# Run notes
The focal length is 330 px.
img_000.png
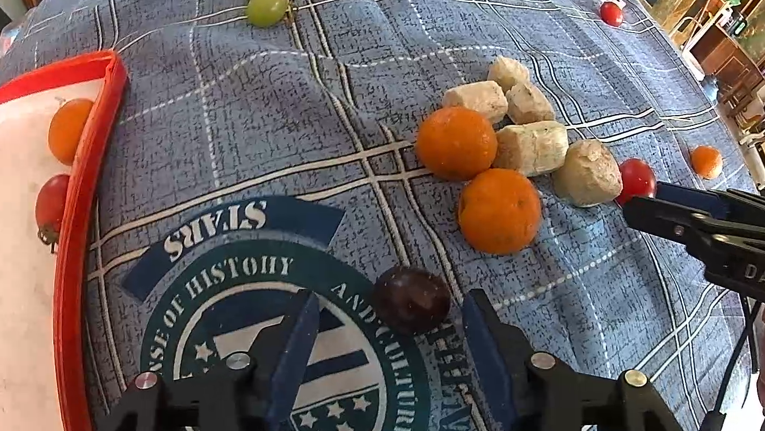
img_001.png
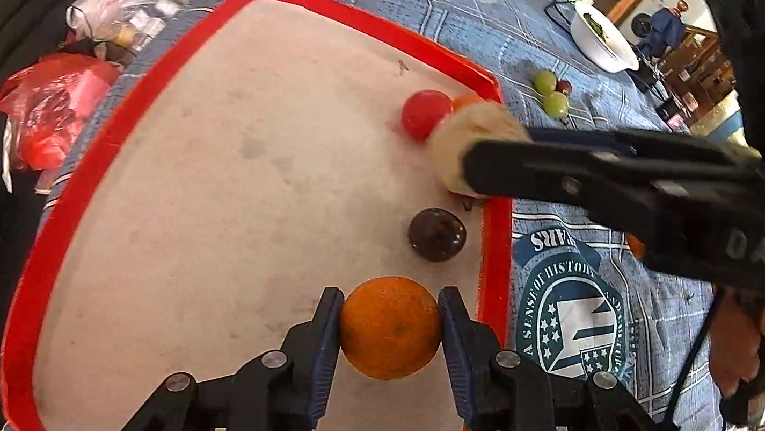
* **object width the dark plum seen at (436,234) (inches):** 1.1
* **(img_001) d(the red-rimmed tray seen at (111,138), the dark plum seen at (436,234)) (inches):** 6.5
